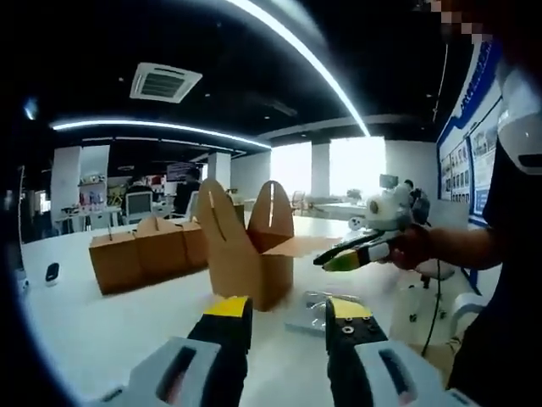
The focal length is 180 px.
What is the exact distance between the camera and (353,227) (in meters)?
0.737

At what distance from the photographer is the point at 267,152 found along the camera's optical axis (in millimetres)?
5194

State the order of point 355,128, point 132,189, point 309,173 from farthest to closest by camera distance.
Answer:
point 309,173 → point 355,128 → point 132,189

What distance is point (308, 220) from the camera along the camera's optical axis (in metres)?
1.027

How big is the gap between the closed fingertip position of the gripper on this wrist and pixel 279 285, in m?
0.132

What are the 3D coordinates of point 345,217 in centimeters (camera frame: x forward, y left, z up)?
(262.9, -93.4, 1.5)

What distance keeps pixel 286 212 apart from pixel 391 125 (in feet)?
15.086

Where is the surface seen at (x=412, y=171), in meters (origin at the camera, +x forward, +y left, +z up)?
(3.225, -2.924, 1.068)

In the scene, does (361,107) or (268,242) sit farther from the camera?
(361,107)

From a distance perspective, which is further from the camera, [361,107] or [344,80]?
[361,107]

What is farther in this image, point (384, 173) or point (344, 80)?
point (384, 173)

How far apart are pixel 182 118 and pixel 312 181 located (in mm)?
3668

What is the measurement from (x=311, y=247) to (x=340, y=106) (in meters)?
3.776

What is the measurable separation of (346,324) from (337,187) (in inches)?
181.26

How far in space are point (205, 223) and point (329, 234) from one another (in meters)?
0.536

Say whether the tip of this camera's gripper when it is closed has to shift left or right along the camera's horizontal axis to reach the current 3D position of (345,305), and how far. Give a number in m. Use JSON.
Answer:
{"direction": "right", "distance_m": 0.037}

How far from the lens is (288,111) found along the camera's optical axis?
130.75 inches

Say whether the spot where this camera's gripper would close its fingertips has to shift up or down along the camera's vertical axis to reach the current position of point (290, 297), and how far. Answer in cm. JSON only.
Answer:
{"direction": "down", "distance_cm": 6.8}

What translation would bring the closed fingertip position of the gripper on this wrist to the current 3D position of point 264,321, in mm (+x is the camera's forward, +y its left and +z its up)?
(67, 22, -75)

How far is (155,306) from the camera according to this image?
182 millimetres

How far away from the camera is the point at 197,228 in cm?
33.0

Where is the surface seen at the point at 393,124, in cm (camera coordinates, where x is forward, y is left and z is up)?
(327.1, -259.9, 225.6)

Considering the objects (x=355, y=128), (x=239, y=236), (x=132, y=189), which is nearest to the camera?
(x=239, y=236)

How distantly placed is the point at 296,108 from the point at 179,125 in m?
2.601

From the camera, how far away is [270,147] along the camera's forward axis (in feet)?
16.979

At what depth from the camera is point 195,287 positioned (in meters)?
0.258

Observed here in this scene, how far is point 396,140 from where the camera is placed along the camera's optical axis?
3383 mm
